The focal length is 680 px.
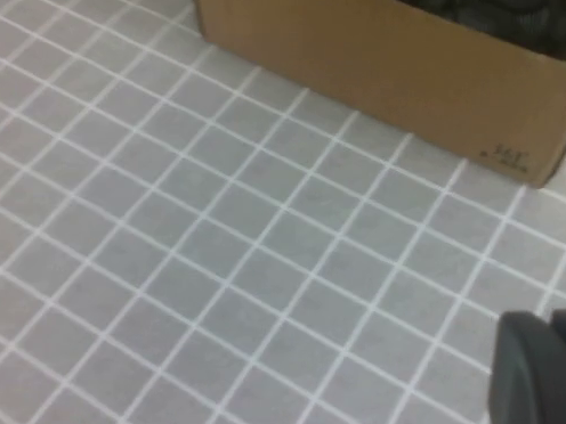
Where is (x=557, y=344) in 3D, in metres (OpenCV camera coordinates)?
(0.039, 0.019, 0.098)

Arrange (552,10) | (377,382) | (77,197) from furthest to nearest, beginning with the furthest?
(552,10) → (77,197) → (377,382)

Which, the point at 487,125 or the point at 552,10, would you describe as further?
the point at 552,10

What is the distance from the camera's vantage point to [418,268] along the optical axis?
49.1 centimetres

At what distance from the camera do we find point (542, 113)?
46.6 cm

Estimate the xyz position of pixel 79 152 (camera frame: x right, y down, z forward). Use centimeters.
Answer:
(-16.4, -4.8, 55.6)

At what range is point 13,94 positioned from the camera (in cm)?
59.1

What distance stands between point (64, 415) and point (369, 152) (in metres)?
0.297

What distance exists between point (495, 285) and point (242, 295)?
0.178 metres

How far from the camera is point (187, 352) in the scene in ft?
1.509

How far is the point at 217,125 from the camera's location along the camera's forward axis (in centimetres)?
56.8

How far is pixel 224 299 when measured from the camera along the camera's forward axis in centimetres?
48.2

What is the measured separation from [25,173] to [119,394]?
204 mm

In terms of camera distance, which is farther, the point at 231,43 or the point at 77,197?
the point at 231,43

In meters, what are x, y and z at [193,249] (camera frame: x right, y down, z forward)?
(-0.066, 0.027, 0.505)

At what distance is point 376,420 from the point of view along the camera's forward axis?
17.01 inches

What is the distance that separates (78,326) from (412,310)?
0.758ft

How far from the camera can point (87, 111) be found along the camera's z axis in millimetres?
579

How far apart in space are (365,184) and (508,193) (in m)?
0.108

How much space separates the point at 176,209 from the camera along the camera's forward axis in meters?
0.524

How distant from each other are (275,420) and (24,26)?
0.430 meters

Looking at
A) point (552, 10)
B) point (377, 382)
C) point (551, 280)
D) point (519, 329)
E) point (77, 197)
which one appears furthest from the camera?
point (552, 10)

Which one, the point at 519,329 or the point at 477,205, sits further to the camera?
the point at 477,205
